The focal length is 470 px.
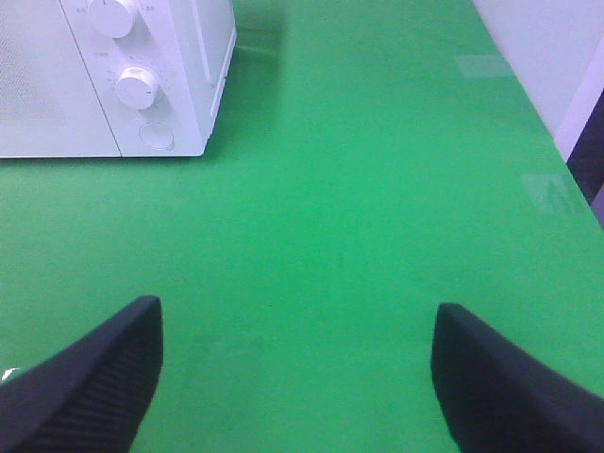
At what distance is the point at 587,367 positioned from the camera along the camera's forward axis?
361mm

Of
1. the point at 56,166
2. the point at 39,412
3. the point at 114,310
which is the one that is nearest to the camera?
the point at 39,412

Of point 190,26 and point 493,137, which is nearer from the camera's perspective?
point 190,26

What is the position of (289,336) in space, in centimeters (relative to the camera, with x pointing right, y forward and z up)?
(-1.1, 38.5, -10.4)

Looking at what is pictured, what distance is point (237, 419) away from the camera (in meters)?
0.343

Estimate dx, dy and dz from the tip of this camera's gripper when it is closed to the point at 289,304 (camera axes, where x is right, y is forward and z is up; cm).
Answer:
(-1.2, 28.5, -5.1)

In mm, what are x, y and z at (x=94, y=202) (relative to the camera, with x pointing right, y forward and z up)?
(-216, 494, 7)

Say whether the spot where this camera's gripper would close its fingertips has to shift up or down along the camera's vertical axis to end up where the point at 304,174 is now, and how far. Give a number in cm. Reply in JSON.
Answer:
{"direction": "up", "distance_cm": 6.9}

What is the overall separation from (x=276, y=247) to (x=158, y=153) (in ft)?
0.579

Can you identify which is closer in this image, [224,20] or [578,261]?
[578,261]

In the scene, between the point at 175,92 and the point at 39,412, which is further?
the point at 175,92

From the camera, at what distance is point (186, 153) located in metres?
0.514

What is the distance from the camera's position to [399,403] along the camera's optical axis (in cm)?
34.7

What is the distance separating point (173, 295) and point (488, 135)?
39.0cm

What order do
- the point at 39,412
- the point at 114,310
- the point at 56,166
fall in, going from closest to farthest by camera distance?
1. the point at 39,412
2. the point at 114,310
3. the point at 56,166

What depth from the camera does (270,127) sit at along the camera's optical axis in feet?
1.870

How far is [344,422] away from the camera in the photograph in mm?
339

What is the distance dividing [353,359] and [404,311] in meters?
0.062

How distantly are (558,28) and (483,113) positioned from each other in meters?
0.117

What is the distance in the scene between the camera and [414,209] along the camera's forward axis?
475 mm

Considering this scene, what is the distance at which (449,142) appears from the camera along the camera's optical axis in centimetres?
54.4

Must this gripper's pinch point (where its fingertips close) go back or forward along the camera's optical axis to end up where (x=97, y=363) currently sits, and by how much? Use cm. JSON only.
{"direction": "back", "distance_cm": 3.8}

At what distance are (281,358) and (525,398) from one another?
1.012 ft

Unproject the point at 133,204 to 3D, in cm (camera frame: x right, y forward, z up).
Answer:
(-17.5, 49.0, 0.5)

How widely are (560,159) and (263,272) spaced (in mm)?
347

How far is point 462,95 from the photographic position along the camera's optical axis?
1.979 ft

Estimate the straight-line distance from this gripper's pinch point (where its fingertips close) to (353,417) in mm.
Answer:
253
